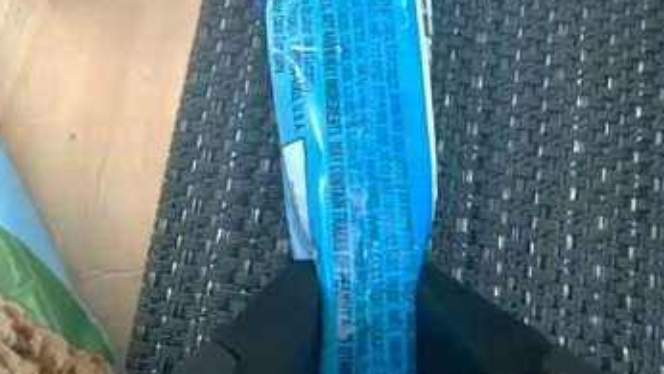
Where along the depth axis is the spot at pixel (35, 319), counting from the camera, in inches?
4.0 in

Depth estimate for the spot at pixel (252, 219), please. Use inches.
4.9 in

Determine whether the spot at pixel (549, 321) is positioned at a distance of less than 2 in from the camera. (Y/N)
N

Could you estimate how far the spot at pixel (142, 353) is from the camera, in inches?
4.6 in

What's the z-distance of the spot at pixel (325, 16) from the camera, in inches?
4.4 in

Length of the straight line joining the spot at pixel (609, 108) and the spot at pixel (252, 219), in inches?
3.2 in

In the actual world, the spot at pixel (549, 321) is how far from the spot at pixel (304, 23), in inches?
3.0 in

